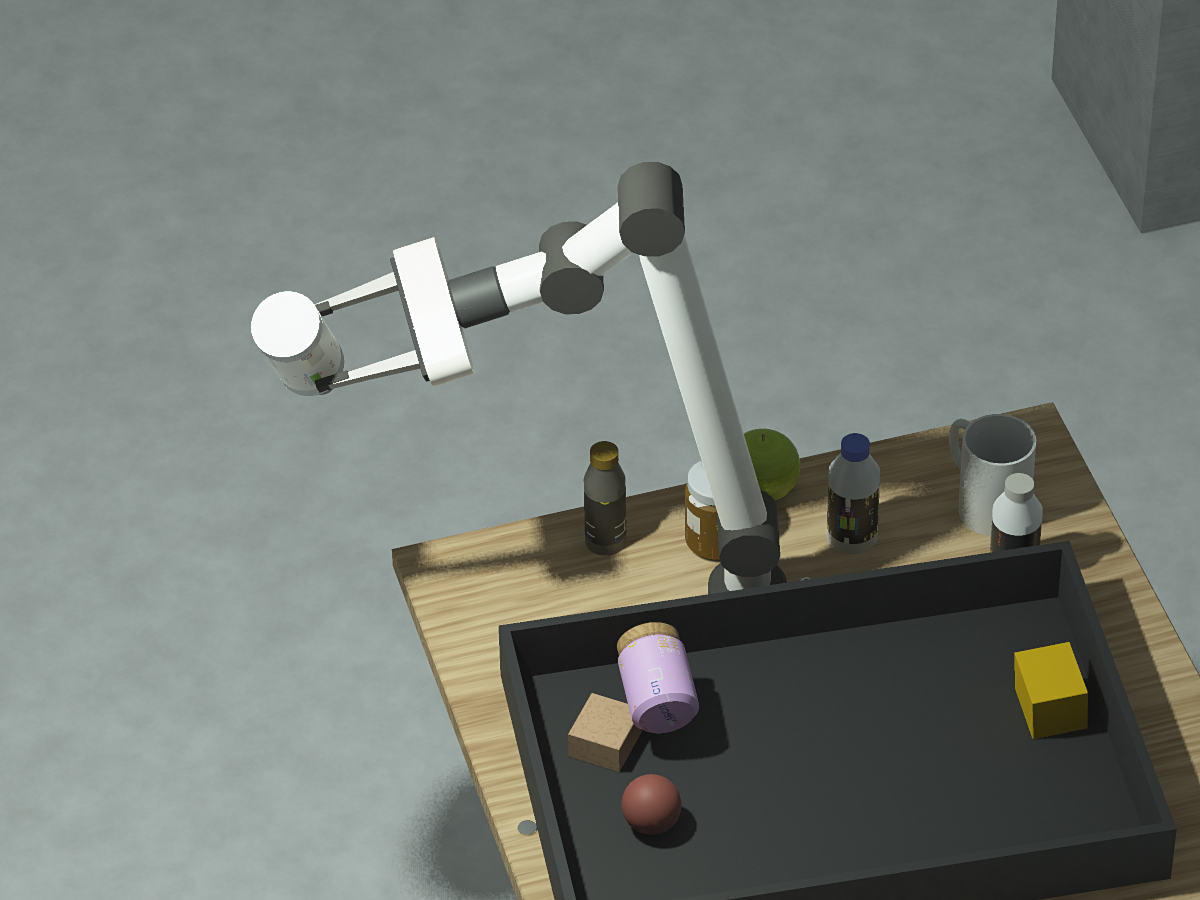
[request] ok so the ball seen at column 651, row 804 and the surface at column 734, row 51, which one is further away from the camera in this shot
[reply] The surface at column 734, row 51.
[request] What depth does the camera see the mug seen at column 989, row 463 at, in feet?
[reply] 15.6 feet.
[request] Let me know the depth of the box seen at column 603, row 733. I need it in feet.
[reply] 15.1 feet.
[request] what depth is the bottle seen at column 853, row 497 at
I need it in feet.
[reply] 15.6 feet.
[request] How far from the camera would you say the surface at column 544, row 527 is, in feet?
[reply] 15.9 feet.
[request] Tell me which of the surface at column 507, row 747 and the surface at column 86, row 413 is more distant from the lens.
[reply] The surface at column 86, row 413.
